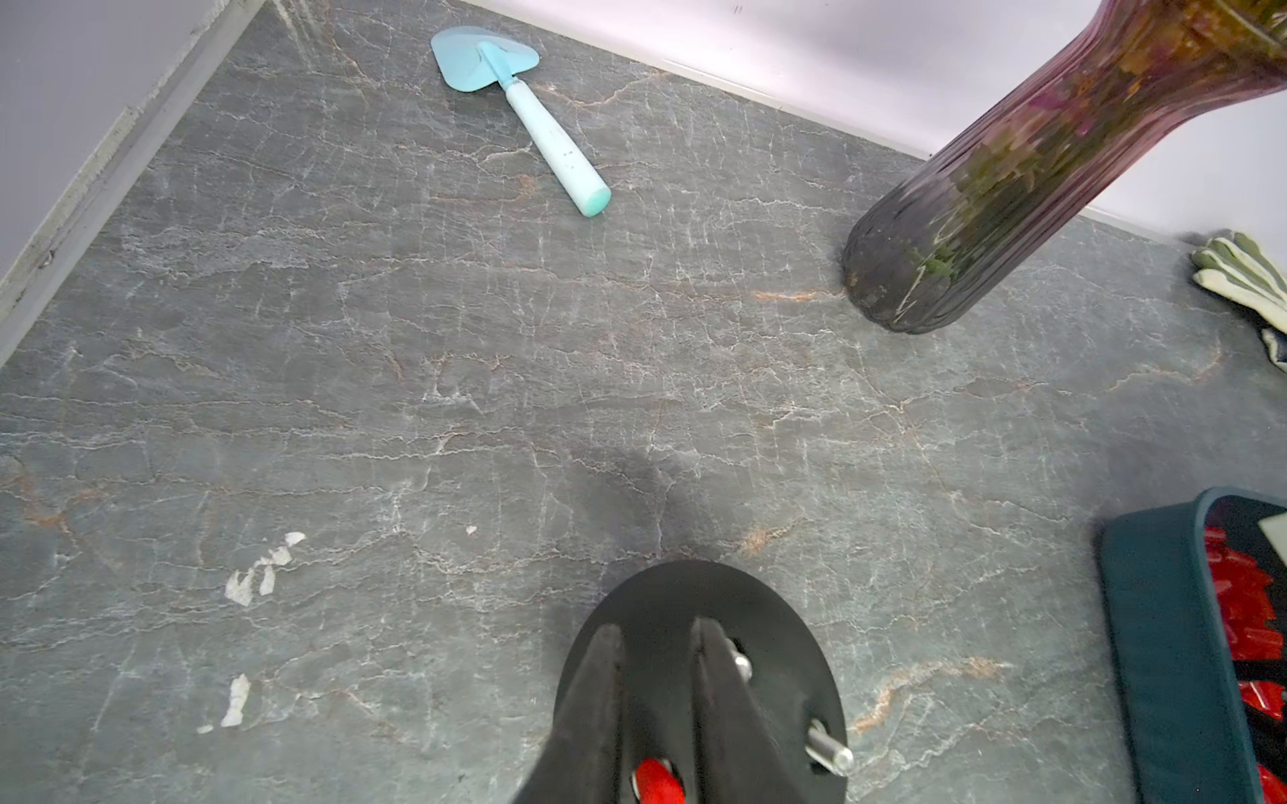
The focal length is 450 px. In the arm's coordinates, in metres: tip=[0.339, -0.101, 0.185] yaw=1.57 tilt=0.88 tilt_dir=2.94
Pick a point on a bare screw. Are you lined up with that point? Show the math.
Bare screw: pixel (828, 752)
Where the gripper would land if it went straight down: (577, 616)
Error right in the picture ≈ 0.070 m
Error up in the picture ≈ -0.033 m
Picture right, in the arm's axes = (cos(yaw), sin(yaw)) = (cos(1.57), sin(1.57)) = (0.001, 1.000)
Picture up, in the arm's axes = (-sin(yaw), cos(yaw)) = (-1.000, 0.001)
Move = error right × picture right + error up × picture up = 0.070 × (0.001, 1.000) + (-0.033) × (-1.000, 0.001) = (0.033, 0.070) m
Goal = tip + move = (0.339, -0.101) + (0.033, 0.070) = (0.372, -0.031) m
Length of the move = √(0.033² + 0.070²) = 0.077 m
Lined up (within 0.02 m)? 0.077 ≥ 0.02, so no
